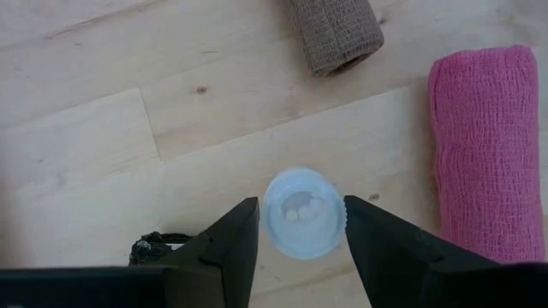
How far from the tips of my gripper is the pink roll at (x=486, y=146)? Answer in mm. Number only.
90
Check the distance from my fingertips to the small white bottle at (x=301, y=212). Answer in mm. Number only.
5
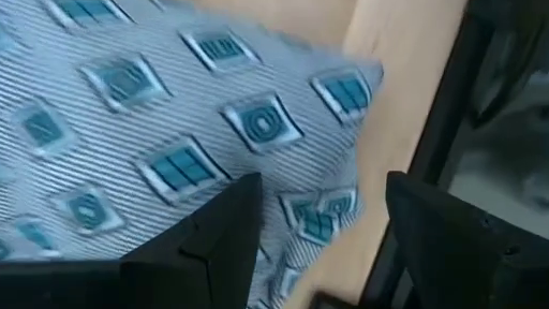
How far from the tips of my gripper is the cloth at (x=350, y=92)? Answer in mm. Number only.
33
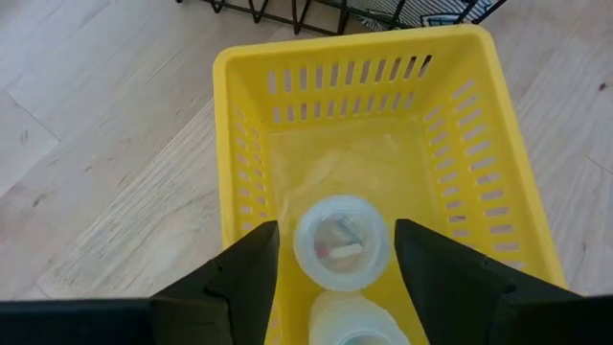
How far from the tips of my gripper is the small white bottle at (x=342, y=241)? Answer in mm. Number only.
30
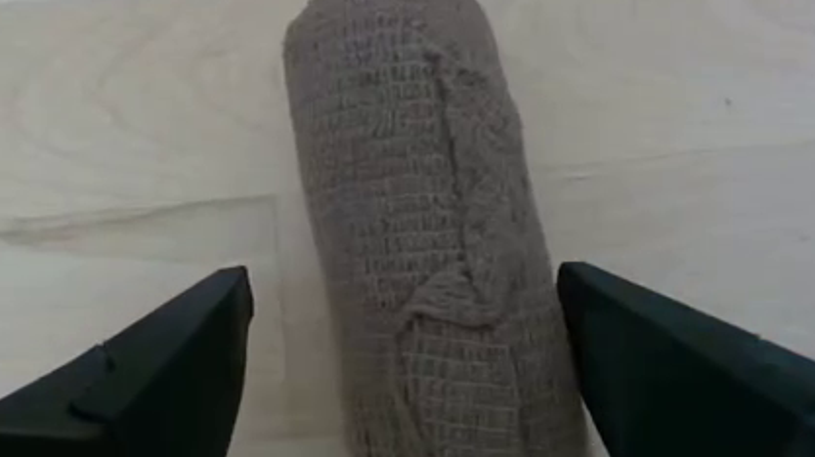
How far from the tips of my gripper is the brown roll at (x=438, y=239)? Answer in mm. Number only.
17
